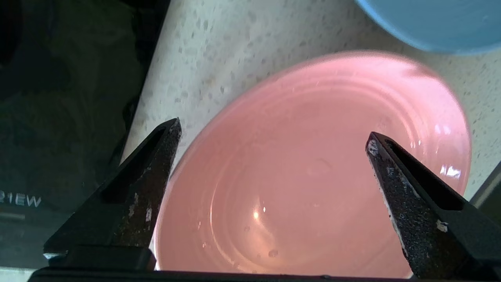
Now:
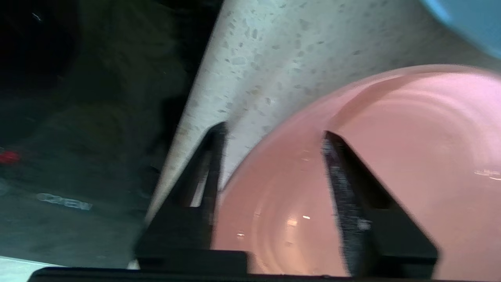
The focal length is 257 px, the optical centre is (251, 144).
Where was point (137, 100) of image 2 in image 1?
[88, 89]
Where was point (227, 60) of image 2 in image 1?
[179, 50]
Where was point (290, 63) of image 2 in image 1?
[241, 53]
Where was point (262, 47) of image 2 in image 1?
[214, 37]
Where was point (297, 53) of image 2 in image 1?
[247, 44]
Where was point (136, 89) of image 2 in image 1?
[86, 78]
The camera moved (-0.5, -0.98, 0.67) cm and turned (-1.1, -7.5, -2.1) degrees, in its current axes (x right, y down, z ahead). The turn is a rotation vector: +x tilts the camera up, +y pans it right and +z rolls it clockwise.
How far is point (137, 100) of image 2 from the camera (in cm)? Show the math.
In image 1: (88, 89)
Lens distortion: small
Corrected for the turn = (88, 89) rotated by (1.1, 7.5, 2.1) degrees = (133, 83)
Shift in y = 83 - 100 = -17 px
Pixels from centre = 83 - 144 = -61 px
Depth = (focal length × move down - pixels from centre × move ahead) / shift = (257 × (-0.98) - (-61) × 0.67) / (-17) = (-251.86 - (-40.87)) / (-17) = -210.99 / (-17) = 12.4 cm
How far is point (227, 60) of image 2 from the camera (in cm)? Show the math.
In image 1: (179, 50)
Lens distortion: small
Corrected for the turn = (179, 50) rotated by (1.1, 7.5, 2.1) degrees = (217, 45)
Shift in y = 45 - 60 = -15 px
Pixels from centre = 45 - 144 = -99 px
Depth = (focal length × move down - pixels from centre × move ahead) / shift = (257 × (-0.98) - (-99) × 0.67) / (-15) = (-251.86 - (-66.33)) / (-15) = -185.53 / (-15) = 12.4 cm
